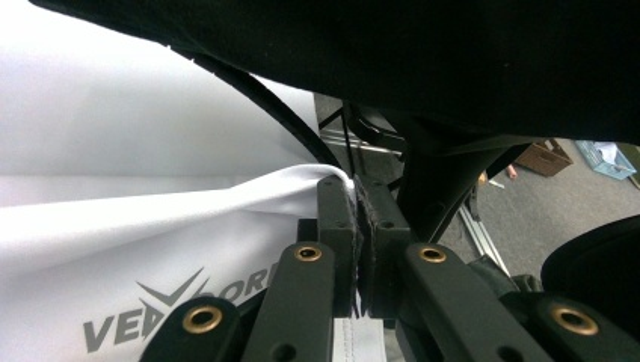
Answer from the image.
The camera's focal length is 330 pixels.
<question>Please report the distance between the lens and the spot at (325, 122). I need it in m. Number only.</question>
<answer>1.220</answer>
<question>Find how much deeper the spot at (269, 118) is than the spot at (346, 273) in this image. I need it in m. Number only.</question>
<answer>0.161</answer>
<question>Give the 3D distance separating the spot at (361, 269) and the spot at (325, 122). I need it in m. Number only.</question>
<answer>1.154</answer>
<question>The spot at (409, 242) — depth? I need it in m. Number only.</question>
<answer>0.081</answer>
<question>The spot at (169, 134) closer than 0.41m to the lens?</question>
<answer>Yes</answer>
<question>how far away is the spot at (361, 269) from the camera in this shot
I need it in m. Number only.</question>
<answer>0.091</answer>
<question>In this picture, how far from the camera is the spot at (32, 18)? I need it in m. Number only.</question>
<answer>0.236</answer>
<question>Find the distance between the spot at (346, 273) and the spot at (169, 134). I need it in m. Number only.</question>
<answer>0.167</answer>
